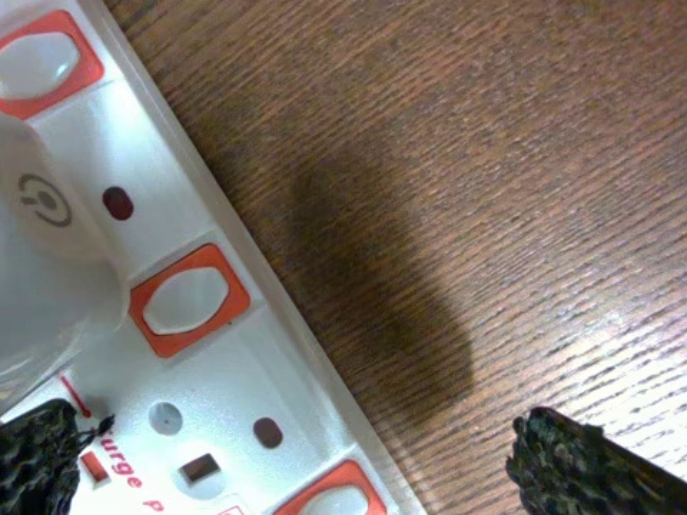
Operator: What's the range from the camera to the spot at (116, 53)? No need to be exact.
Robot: About 0.09 m
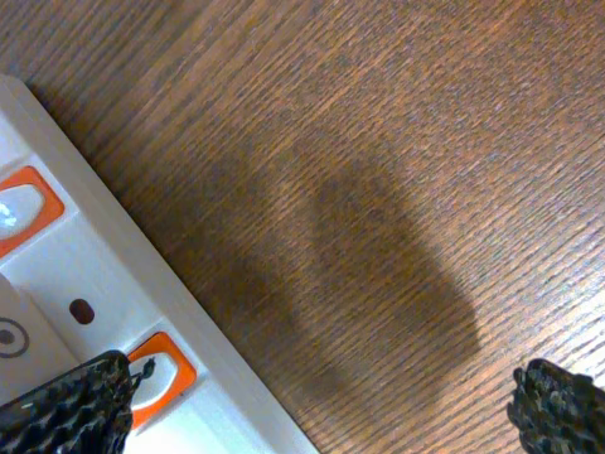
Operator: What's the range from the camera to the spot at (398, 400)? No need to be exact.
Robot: About 0.12 m
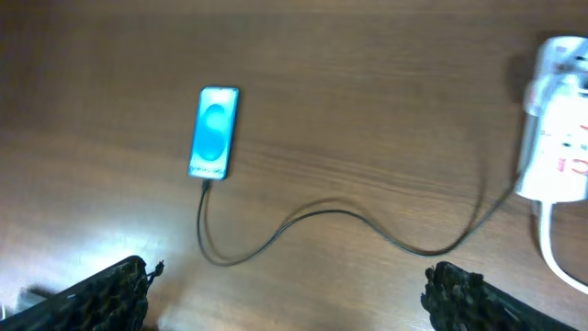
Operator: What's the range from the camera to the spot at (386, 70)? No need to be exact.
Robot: About 0.46 m
